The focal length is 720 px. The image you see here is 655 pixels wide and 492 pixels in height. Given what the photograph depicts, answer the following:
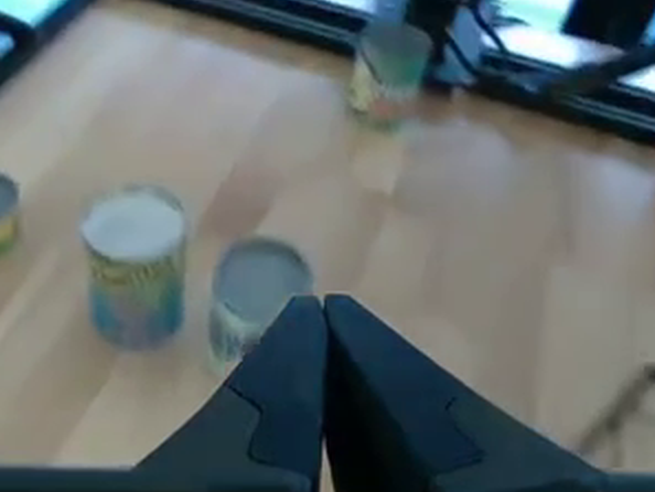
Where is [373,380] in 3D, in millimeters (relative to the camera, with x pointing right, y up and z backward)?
(5, -14, -79)

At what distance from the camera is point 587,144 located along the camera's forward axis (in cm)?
75.0

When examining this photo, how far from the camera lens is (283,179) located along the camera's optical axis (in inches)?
25.16

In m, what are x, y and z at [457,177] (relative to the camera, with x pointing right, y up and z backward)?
(0.119, 0.065, -0.681)

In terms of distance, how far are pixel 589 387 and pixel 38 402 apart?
0.390 meters

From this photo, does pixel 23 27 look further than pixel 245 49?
No

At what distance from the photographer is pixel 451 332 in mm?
560

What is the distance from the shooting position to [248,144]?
0.663 metres

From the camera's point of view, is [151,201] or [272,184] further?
[272,184]

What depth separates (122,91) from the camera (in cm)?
68.3

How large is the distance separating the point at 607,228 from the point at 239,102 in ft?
1.187

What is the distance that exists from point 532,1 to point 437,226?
7.645ft

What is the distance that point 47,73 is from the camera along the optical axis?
683 millimetres

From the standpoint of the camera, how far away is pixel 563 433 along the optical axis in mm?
519

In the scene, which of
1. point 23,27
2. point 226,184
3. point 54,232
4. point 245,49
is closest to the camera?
point 54,232

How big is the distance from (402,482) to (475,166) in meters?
0.649

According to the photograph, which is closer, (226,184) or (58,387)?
(58,387)

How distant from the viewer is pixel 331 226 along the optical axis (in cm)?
61.1

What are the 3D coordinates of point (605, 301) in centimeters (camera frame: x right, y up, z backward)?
(22.3, -4.4, -61.0)

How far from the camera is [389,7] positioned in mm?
770

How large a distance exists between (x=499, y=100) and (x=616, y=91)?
12.6 cm

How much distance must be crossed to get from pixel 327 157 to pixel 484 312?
0.203 metres

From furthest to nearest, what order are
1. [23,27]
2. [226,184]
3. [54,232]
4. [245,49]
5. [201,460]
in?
1. [245,49]
2. [23,27]
3. [226,184]
4. [54,232]
5. [201,460]
